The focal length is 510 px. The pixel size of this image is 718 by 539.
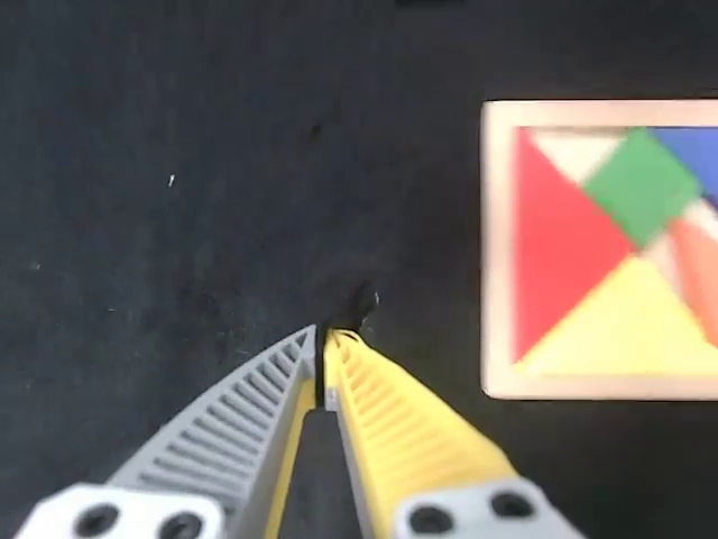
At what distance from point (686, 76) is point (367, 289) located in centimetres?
15.3

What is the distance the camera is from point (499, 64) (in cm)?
20.3

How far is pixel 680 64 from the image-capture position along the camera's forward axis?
20.4cm

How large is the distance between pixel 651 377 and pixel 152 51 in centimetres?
24.3

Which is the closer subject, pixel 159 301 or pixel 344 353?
pixel 344 353

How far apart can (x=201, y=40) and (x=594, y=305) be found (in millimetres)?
190

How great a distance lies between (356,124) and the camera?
20.4 centimetres

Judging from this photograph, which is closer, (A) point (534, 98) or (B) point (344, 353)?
(B) point (344, 353)

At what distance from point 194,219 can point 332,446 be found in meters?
0.111

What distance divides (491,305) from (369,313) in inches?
1.96

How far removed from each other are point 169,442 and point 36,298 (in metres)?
0.157

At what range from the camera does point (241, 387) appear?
4.12 inches

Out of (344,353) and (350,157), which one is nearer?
(344,353)

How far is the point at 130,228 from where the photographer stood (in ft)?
0.681

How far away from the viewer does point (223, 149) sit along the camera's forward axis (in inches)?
8.05

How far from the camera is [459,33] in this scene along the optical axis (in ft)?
0.662

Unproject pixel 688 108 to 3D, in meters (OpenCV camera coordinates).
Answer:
(0.136, -0.061, 0.203)

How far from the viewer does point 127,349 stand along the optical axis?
212 mm

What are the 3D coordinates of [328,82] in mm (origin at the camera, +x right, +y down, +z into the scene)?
(-7, -71, 203)

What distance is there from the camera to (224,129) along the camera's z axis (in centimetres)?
20.4

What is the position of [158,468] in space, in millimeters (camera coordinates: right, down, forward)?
(-30, 33, 82)
